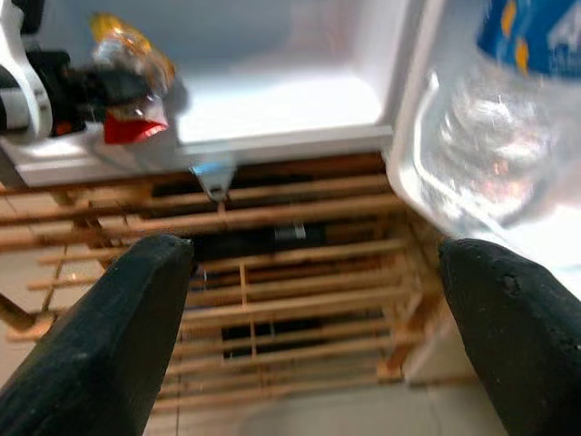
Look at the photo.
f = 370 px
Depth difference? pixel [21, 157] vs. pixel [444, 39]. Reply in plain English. That's about 0.149 meters.
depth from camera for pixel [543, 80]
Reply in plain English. Roughly 0.147 meters from the viewpoint.
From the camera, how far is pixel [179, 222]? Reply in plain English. Somewhere near 0.327 meters.
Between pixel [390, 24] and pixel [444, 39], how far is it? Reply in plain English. About 0.143 meters.
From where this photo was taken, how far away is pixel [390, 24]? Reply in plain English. The camera is 0.303 meters from pixel [390, 24].
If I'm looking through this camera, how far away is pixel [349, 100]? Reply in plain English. 0.377 meters or so.
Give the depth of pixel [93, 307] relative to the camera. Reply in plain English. About 0.061 meters.
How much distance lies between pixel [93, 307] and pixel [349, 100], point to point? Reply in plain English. Around 0.355 meters, point to point.
